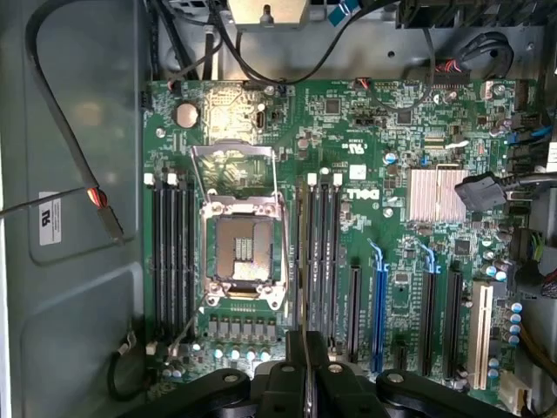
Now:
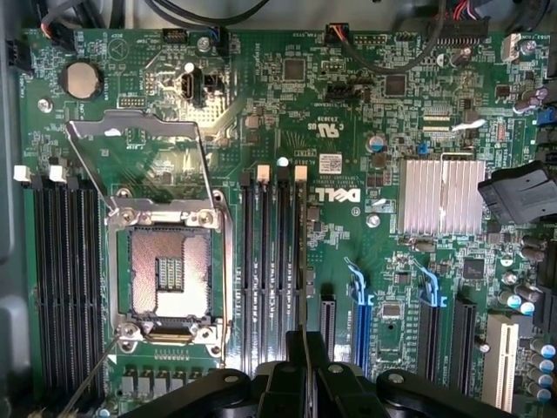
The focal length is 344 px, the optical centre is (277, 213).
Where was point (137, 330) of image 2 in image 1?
[219, 289]
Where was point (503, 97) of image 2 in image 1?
[482, 125]
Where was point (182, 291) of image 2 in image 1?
[251, 261]
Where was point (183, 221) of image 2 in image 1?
[253, 212]
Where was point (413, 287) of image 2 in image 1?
[418, 261]
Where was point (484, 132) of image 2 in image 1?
[468, 149]
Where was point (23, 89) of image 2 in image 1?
[146, 121]
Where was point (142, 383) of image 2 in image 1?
[222, 326]
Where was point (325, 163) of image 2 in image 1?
[353, 171]
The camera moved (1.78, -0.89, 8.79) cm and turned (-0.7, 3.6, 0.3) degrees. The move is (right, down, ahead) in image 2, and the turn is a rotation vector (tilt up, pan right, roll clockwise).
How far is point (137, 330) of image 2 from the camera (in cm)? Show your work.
Same point in image 1: (219, 289)
Lens distortion: small
Without the rotation = (219, 289) rotated by (0.7, -3.6, -0.3) degrees = (197, 286)
Disparity in x = 197 - 137 = 60 px
Pixels from centre = 197 - 277 = -80 px
Depth = (focal length · move right - pixels from centre · move ahead) / disparity = (344 · 1.78 - (-80) · 8.79) / 60 = (612.32 - (-703.2)) / 60 = 1315.52 / 60 = 21.9 cm
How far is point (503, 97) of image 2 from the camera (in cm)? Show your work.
Same point in image 1: (482, 125)
Lens distortion: small
Without the rotation = (482, 125) rotated by (0.7, -3.6, -0.3) degrees = (454, 123)
Disparity in x = 454 - 503 = -49 px
Pixels from centre = 454 - 277 = 177 px
Depth = (focal length · move right - pixels from centre · move ahead) / disparity = (344 · 1.78 - 177 · 8.79) / (-49) = (612.32 - 1555.83) / (-49) = -943.51 / (-49) = 19.3 cm
